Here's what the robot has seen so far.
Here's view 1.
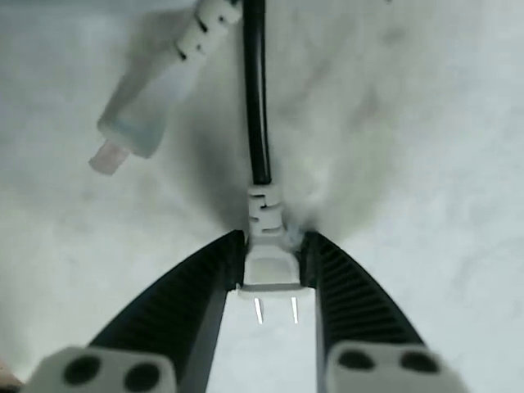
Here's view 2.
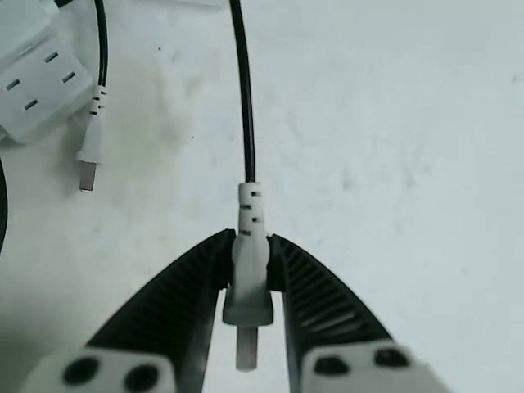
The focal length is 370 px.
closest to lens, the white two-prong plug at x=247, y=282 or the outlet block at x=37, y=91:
The white two-prong plug.
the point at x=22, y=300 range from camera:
18.6 centimeters.
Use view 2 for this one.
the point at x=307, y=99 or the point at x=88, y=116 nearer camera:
The point at x=88, y=116.
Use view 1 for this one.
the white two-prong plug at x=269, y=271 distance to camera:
12.2 centimeters.
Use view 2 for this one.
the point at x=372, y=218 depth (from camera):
23.6 centimeters.
